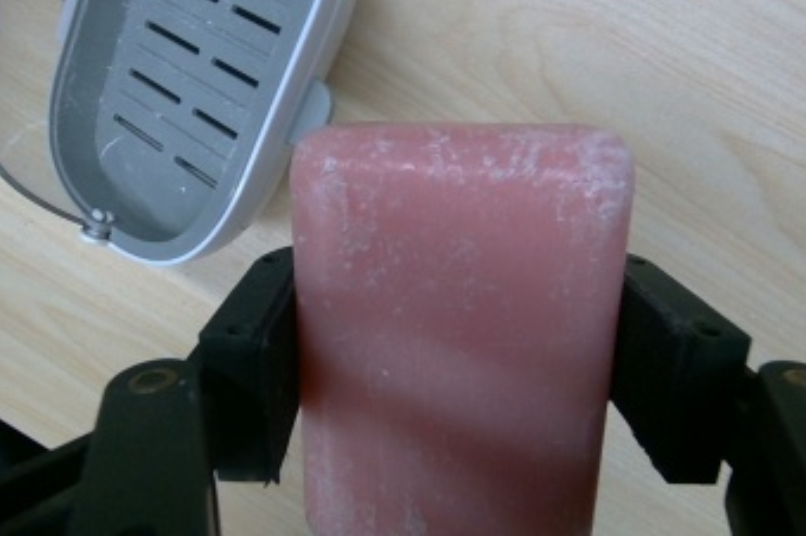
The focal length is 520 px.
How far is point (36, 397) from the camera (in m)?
0.237
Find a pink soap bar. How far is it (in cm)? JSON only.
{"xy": [463, 219], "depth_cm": 7.1}
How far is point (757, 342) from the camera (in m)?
0.183
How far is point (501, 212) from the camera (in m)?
0.070
